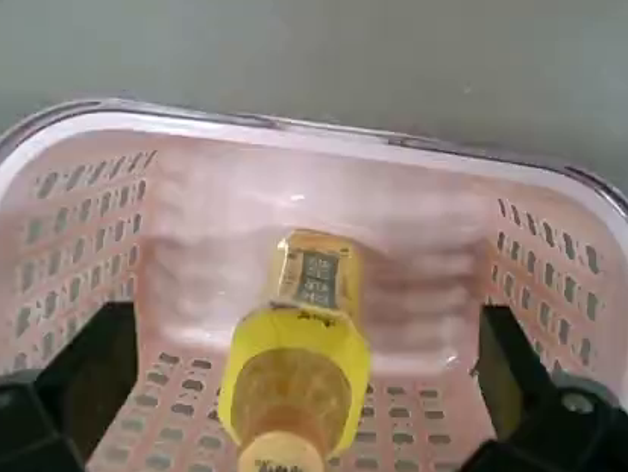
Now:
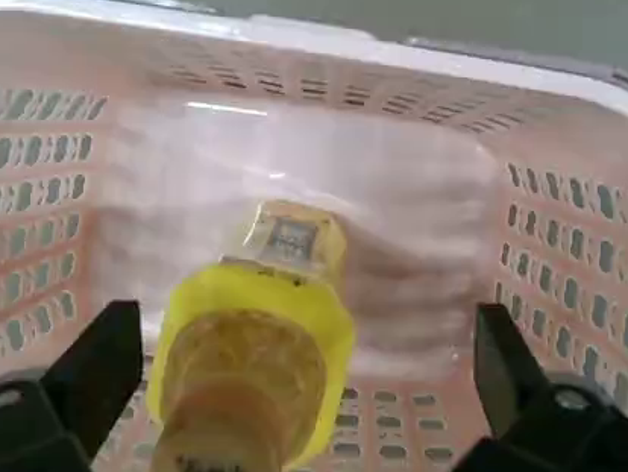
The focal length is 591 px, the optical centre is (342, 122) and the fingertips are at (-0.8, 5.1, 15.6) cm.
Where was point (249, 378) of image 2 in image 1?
[298, 401]
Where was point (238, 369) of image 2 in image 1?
[290, 395]
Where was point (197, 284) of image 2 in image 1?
[254, 326]
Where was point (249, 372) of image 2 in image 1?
[297, 397]
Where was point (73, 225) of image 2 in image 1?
[134, 254]
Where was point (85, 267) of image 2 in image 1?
[144, 287]
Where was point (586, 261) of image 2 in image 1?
[555, 290]
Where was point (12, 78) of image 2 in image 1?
[96, 159]
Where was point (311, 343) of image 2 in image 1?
[340, 371]
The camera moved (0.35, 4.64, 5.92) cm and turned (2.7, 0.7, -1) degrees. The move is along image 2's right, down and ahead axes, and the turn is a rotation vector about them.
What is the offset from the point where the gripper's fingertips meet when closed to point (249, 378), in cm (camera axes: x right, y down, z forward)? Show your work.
Match in image 1: (298, 401)
Lens distortion: small
Without the rotation = (298, 401) rotated by (-2.7, -0.7, 1) degrees = (284, 435)
Parallax in y = 435 - 378 = 57 px
Pixels from centre = 435 - 122 = 313 px
Depth = (focal length × move down - pixels from centre × move ahead) / parallax = (591 × 4.64 - 313 × 5.92) / 57 = (2742.24 - 1852.96) / 57 = 889.28 / 57 = 15.6 cm
Right of the camera = (x - centre x) × depth / focal length = (249 - 342) × 15.6 / 591 = -2.5 cm
Down from the camera = (y - centre y) × depth / focal length = (378 - 122) × 15.6 / 591 = 6.8 cm
Offset = (right, down, depth) - fingertips = (-2.5, 6.8, 15.6) - (-0.8, 5.1, 15.6) = (-1.7, 1.7, 0.0) cm
Would the fingertips close on that exact spot? maybe
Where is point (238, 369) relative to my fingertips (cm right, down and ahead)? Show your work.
Match in image 1: (290, 395)
Lens distortion: small
Without the rotation = (290, 395) rotated by (-2.7, -0.7, 1) degrees = (276, 429)
Parallax in y = 429 - 369 = 60 px
Pixels from centre = 429 - 122 = 307 px
Depth = (focal length × move down - pixels from centre × move ahead) / parallax = (591 × 4.64 - 307 × 5.92) / 60 = (2742.24 - 1817.44) / 60 = 924.8 / 60 = 15.4 cm
Right of the camera = (x - centre x) × depth / focal length = (238 - 342) × 15.4 / 591 = -2.7 cm
Down from the camera = (y - centre y) × depth / focal length = (369 - 122) × 15.4 / 591 = 6.4 cm
Offset = (right, down, depth) - fingertips = (-2.7, 6.4, 15.4) - (-0.8, 5.1, 15.6) = (-1.9, 1.3, -0.2) cm
Would the fingertips close on that exact spot? maybe
